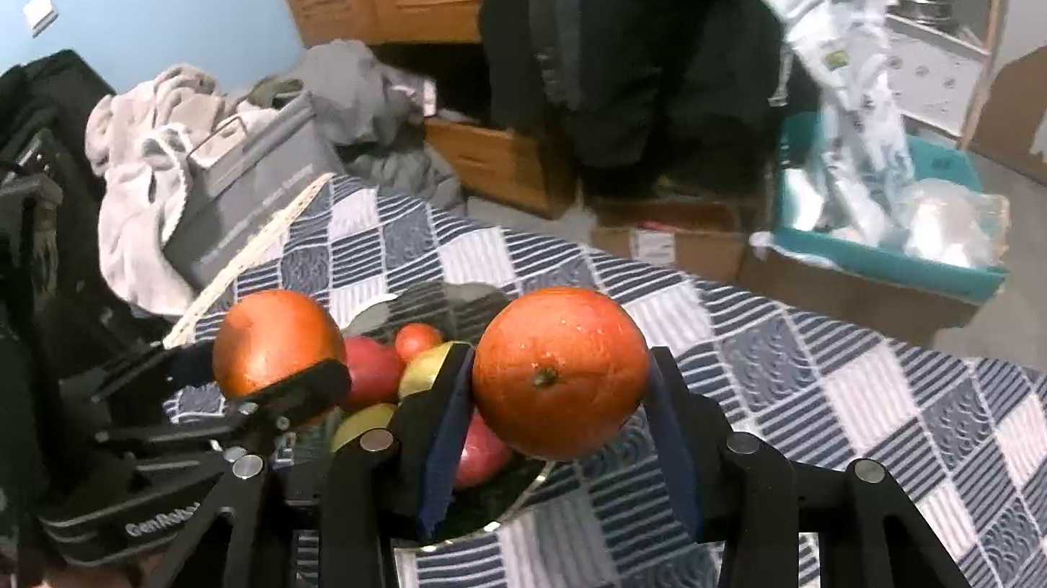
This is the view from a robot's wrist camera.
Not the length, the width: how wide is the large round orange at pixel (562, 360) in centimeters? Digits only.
4.0
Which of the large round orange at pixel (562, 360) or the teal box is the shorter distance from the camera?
large round orange
